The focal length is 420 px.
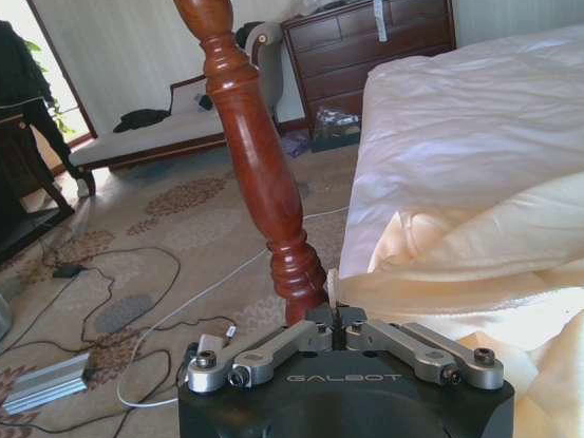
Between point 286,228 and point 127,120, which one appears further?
point 127,120

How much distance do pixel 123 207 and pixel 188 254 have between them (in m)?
1.26

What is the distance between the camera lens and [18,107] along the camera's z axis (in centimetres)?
312.3

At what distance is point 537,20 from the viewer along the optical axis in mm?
3082

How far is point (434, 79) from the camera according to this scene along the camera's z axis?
1198 mm

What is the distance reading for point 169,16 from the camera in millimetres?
3535

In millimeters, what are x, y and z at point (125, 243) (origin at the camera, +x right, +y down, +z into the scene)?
(-961, 141, 2441)

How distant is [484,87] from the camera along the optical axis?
99.7 centimetres

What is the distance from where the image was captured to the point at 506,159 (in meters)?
0.60

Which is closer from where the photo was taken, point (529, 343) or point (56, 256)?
point (529, 343)

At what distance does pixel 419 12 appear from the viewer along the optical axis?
109.47 inches

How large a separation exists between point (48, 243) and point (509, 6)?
3726 millimetres

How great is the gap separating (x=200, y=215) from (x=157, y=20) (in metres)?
2.06

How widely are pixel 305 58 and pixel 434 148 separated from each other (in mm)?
2571

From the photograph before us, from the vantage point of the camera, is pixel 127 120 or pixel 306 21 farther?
pixel 127 120

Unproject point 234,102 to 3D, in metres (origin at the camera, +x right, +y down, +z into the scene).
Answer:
(-0.088, -0.180, 0.650)

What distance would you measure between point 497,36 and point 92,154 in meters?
3.36

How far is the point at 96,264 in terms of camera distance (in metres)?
2.29

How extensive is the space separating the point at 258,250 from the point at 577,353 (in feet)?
5.53

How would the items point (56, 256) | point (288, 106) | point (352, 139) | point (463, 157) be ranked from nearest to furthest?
1. point (463, 157)
2. point (56, 256)
3. point (352, 139)
4. point (288, 106)

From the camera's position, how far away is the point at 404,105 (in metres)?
1.02

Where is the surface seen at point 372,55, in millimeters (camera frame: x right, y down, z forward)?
(576, -1172, 2957)

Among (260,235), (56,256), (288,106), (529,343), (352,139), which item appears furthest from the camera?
(288,106)
